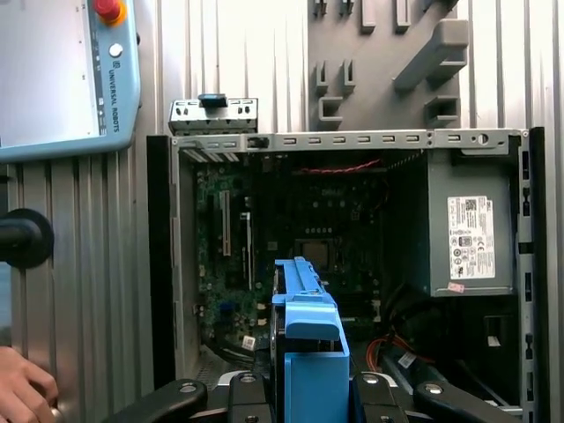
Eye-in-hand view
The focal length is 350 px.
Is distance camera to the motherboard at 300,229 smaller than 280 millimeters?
No.
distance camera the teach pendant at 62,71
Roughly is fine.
453 millimeters.
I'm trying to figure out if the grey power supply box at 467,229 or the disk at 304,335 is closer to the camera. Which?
The disk.
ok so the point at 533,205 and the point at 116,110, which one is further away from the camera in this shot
The point at 116,110.
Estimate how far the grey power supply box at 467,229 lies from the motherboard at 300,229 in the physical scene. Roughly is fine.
205 millimeters.
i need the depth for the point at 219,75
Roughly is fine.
486 millimeters.
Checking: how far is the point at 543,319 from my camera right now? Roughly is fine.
314 millimeters.
